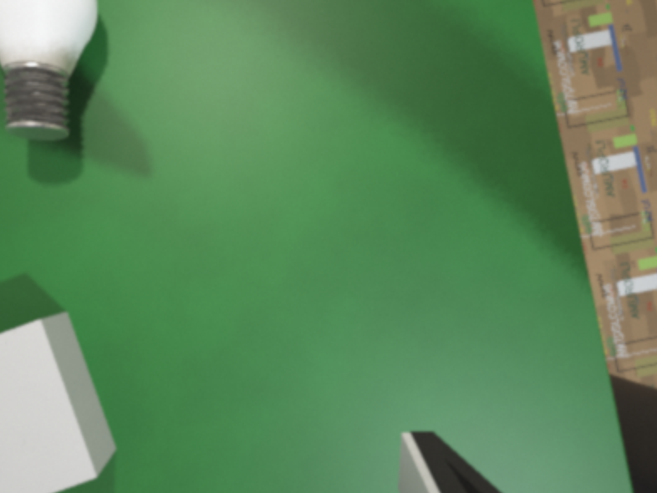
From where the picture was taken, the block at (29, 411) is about 191mm away.
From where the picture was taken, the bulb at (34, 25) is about 185mm away.
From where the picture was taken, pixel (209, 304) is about 234mm away.
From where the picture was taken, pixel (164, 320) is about 231mm away.
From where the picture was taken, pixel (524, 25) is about 263mm away.
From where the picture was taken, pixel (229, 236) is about 237mm away.
